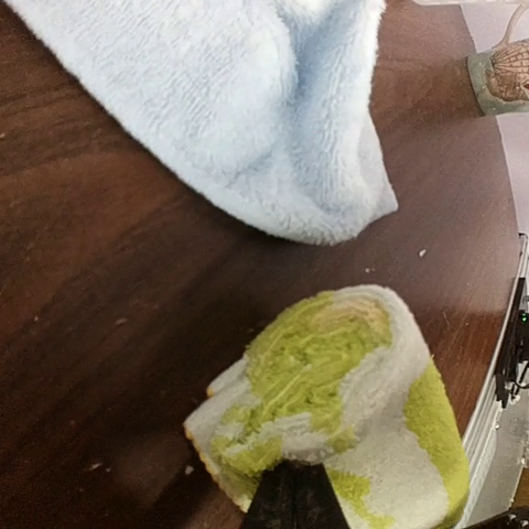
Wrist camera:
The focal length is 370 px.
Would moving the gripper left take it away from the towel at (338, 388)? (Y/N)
Y

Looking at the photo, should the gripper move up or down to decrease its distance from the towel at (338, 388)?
Up

